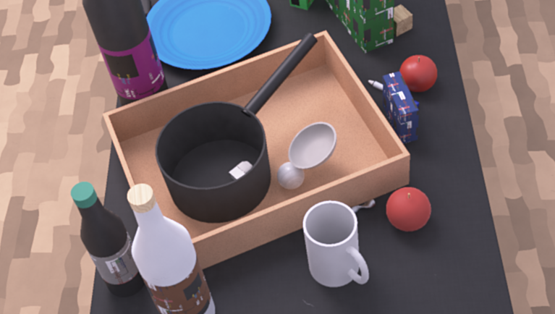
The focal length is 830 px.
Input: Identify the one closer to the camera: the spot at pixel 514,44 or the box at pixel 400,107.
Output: the box at pixel 400,107
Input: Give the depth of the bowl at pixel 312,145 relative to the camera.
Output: 1.31 m
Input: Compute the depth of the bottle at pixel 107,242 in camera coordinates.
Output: 1.11 m
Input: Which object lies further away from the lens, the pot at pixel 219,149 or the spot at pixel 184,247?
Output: the pot at pixel 219,149
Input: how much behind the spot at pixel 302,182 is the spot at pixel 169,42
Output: 0.22 m
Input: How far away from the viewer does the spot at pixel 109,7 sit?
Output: 1.25 m
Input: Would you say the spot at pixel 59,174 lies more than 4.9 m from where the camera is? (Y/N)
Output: N
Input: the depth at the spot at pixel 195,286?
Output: 1.09 m
